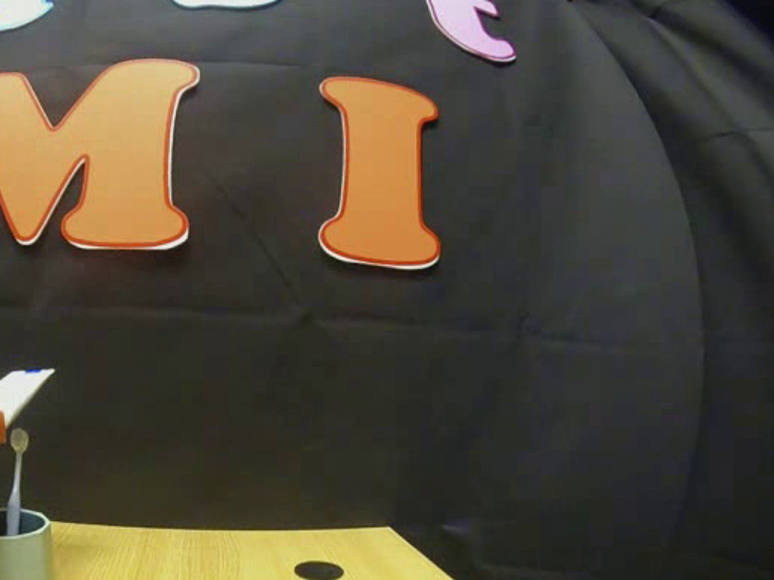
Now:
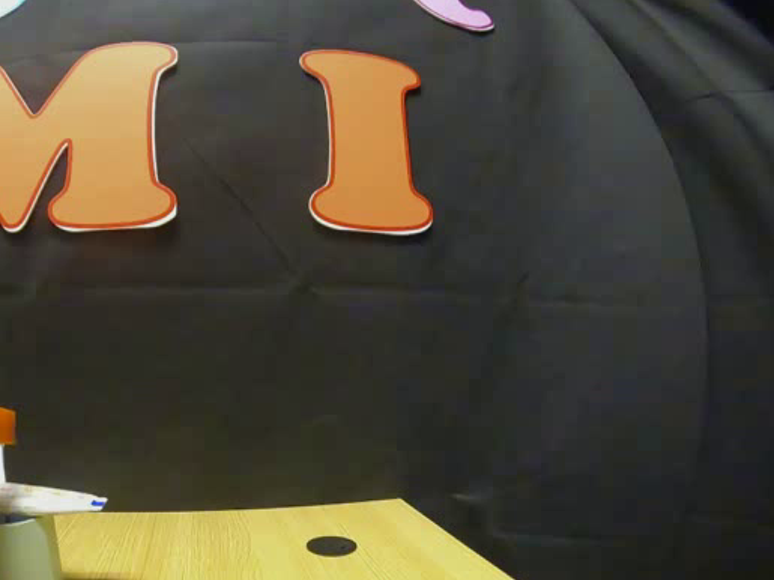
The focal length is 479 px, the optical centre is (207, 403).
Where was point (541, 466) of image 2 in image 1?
[530, 500]
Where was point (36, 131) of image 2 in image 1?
[55, 144]
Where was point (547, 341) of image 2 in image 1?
[545, 378]
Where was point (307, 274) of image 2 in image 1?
[312, 303]
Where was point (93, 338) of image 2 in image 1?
[98, 355]
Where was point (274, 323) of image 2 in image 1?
[276, 350]
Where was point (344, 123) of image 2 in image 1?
[359, 153]
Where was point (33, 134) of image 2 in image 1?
[52, 147]
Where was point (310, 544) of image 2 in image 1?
[297, 568]
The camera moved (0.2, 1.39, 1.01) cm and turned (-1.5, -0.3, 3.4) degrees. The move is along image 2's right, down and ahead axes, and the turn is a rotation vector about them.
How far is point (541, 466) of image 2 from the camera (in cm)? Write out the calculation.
Match in image 1: (530, 500)
Lens distortion: too large to triangulate
Estimated depth ≈ 53.6 cm
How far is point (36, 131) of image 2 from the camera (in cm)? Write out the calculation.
Match in image 1: (55, 144)
Lens distortion: too large to triangulate
Estimated depth ≈ 45.7 cm
